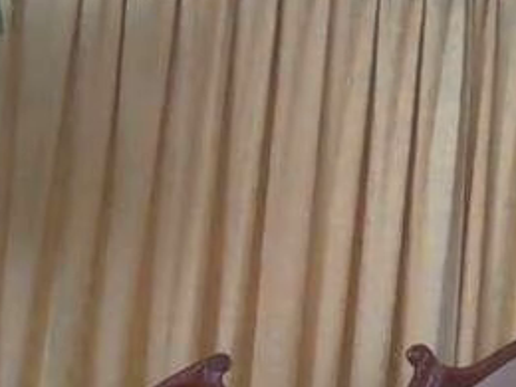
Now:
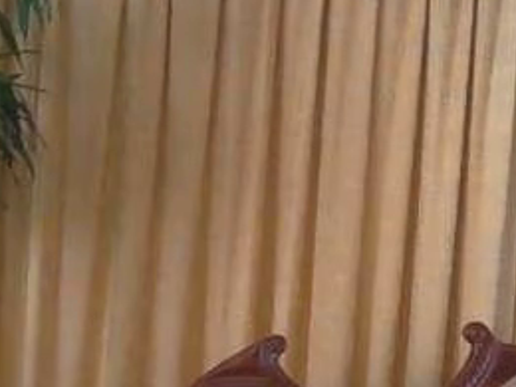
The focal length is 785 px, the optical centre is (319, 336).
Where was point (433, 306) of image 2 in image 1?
[376, 333]
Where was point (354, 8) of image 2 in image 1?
[304, 42]
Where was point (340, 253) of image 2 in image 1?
[286, 278]
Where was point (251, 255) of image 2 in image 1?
[196, 278]
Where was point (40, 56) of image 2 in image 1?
out of view
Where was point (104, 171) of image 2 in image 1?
[49, 190]
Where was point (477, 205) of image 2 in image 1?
[420, 235]
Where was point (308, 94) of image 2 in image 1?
[257, 122]
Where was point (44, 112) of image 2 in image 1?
out of view
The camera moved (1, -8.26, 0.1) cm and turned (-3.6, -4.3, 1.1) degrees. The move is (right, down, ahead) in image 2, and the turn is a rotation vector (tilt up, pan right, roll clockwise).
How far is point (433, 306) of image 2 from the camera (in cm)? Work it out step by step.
In image 1: (376, 333)
Lens distortion: small
Without the rotation = (376, 333) rotated by (3.6, 4.3, -1.1) degrees = (435, 282)
Disparity in y = 282 - 306 = -24 px
Pixels from centre = 282 - 336 = -54 px
Depth = (focal length * move down - pixels from centre * move ahead) / disparity = (785 * (-8.26) - (-54) * 0.1) / (-24) = (-6484.1 - (-5.4)) / (-24) = -6478.7 / (-24) = 269.9 cm
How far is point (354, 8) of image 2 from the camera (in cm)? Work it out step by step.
In image 1: (304, 42)
Lens distortion: small
Without the rotation = (304, 42) rotated by (3.6, 4.3, -1.1) degrees = (357, -16)
Disparity in y = -16 - 8 = -24 px
Pixels from centre = -16 - 336 = -352 px
Depth = (focal length * move down - pixels from centre * move ahead) / disparity = (785 * (-8.26) - (-352) * 0.1) / (-24) = (-6484.1 - (-35.2)) / (-24) = -6448.9 / (-24) = 268.7 cm
